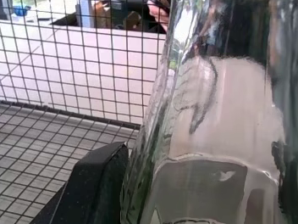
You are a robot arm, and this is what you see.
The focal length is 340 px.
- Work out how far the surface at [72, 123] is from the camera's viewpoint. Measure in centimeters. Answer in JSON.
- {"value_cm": 31.6}
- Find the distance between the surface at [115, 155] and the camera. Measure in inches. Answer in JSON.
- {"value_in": 3.2}
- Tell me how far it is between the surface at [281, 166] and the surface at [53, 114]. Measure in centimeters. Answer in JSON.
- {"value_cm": 28.4}
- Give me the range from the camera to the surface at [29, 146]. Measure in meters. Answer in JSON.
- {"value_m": 0.285}
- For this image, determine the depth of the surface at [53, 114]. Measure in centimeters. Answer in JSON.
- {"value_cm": 32.7}
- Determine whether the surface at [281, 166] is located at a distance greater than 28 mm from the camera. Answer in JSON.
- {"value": true}
